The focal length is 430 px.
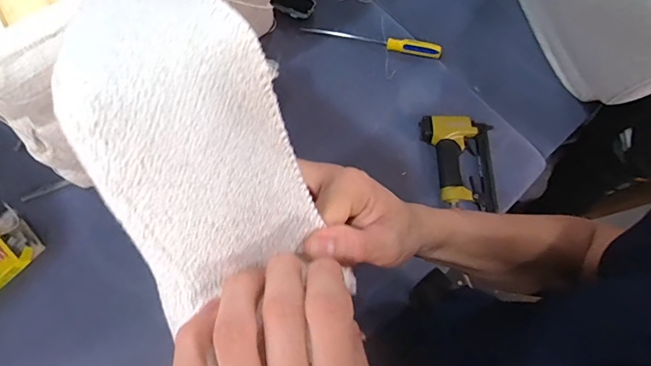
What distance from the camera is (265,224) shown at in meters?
0.230

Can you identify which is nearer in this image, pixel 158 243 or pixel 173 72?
pixel 173 72

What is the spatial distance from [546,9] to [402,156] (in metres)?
0.377

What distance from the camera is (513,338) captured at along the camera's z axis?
0.490 metres

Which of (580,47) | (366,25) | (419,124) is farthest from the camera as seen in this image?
(366,25)

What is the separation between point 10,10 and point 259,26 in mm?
462

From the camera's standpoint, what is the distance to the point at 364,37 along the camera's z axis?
93.7 centimetres

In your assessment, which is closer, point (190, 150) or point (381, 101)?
point (190, 150)

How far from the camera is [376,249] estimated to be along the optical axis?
267 millimetres

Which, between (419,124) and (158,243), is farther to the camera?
(419,124)

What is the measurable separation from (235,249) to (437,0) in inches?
36.10

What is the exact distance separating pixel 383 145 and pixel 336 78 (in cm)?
17.5

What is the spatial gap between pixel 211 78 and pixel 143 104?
0.030m

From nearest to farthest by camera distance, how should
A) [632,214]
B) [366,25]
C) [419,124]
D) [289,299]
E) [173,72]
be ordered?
[173,72]
[289,299]
[419,124]
[366,25]
[632,214]

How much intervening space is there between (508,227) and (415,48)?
611 mm

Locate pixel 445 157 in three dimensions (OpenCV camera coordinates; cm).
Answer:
(22.7, -4.8, 81.7)

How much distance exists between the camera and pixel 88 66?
0.581 feet

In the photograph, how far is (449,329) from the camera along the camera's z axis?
21.03 inches

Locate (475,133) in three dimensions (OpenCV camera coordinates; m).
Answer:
(0.293, -0.098, 0.838)

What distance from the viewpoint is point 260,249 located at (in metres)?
0.237

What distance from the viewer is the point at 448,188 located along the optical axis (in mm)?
804

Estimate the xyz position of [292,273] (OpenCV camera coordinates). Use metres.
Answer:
(-0.016, 0.045, 0.214)

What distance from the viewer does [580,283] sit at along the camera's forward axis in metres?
0.413
